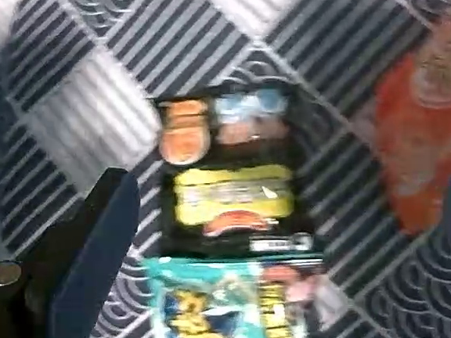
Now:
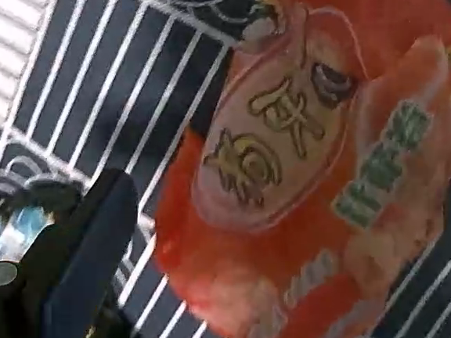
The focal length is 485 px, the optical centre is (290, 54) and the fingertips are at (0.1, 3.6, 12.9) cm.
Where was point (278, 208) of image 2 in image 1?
[450, 99]
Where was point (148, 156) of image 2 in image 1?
[362, 73]
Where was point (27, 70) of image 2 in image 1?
[288, 7]
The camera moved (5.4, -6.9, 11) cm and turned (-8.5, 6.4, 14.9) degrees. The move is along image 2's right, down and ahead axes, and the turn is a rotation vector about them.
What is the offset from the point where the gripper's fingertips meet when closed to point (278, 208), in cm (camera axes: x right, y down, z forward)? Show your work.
In image 1: (450, 99)
Lens distortion: small
With the camera's turn undone = (450, 99) rotated by (8.5, -6.4, -14.9) degrees = (389, -7)
Parallax in y = -7 − 208 = -215 px
Pixels from centre = -7 − 54 = -61 px
Depth = (focal length × move down − pixels from centre × move ahead) ÷ parallax = (485 × (-6.9) − (-61) × 11) ÷ (-215) = (-3346.5 − (-671)) ÷ (-215) = -2675.5 ÷ (-215) = 12.4 cm
Right of the camera = (x − centre x) × depth ÷ focal length = (278 − 290) × 12.4 ÷ 485 = -0.3 cm
Down from the camera = (y − centre y) × depth ÷ focal length = (208 − 54) × 12.4 ÷ 485 = 3.9 cm
Offset = (right, down, depth) − fingertips = (-0.3, 3.9, 12.4) − (0.1, 3.6, 12.9) = (-0.4, 0.3, -0.5) cm
Is that point where the fingertips would close? yes
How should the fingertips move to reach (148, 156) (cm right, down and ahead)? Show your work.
In image 1: (362, 73)
Lens distortion: small
With the camera's turn undone = (362, 73) rotated by (8.5, -6.4, -14.9) degrees = (301, -10)
Parallax in y = -10 − 156 = -166 px
Pixels from centre = -10 − 54 = -64 px
Depth = (focal length × move down − pixels from centre × move ahead) ÷ parallax = (485 × (-6.9) − (-64) × 11) ÷ (-166) = (-3346.5 − (-704)) ÷ (-166) = -2642.5 ÷ (-166) = 15.9 cm
Right of the camera ≈ -4.9 cm
Down from the camera ≈ 3.5 cm
Offset = (right, down, depth) − fingertips = (-4.9, 3.5, 15.9) − (0.1, 3.6, 12.9) = (-5.0, -0.1, 3.0) cm
Is that point where the fingertips would close? no
